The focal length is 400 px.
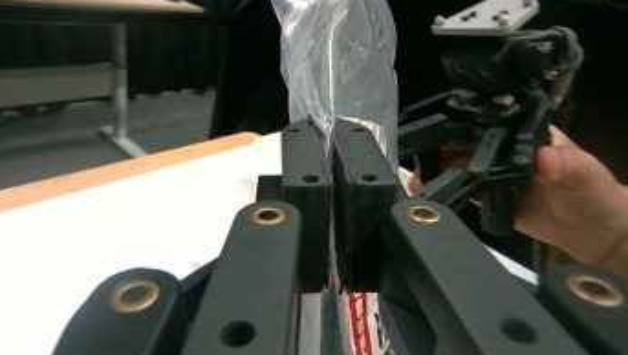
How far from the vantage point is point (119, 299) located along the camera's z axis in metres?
0.058

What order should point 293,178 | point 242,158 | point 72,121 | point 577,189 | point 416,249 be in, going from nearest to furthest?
1. point 416,249
2. point 293,178
3. point 577,189
4. point 242,158
5. point 72,121

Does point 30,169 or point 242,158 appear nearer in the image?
point 242,158

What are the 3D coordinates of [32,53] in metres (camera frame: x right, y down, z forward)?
(-1.266, -0.555, 1.714)

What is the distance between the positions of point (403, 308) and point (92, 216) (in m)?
0.460

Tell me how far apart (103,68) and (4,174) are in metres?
0.596

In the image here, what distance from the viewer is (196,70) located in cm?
256.2

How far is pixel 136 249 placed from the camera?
42.2cm

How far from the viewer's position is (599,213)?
29.1 cm

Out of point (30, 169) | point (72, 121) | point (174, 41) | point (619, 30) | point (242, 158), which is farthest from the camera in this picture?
point (174, 41)

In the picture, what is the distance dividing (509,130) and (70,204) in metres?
0.470

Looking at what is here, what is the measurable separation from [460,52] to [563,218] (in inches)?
5.83

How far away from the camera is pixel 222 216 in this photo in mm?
510

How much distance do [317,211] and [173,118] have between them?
7.883ft

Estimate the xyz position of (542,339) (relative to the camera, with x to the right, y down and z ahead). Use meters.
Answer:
(0.029, 0.020, 0.051)

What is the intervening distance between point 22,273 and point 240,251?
39.9 cm

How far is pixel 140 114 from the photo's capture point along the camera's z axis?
2.246 m

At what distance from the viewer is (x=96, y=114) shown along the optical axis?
2177 millimetres

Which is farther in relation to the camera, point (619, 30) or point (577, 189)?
point (619, 30)

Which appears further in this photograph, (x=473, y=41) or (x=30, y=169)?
(x=30, y=169)

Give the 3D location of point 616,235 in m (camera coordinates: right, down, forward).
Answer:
(0.220, 0.042, 0.298)

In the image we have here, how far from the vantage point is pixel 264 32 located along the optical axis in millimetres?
1444

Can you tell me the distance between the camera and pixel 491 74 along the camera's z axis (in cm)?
25.0
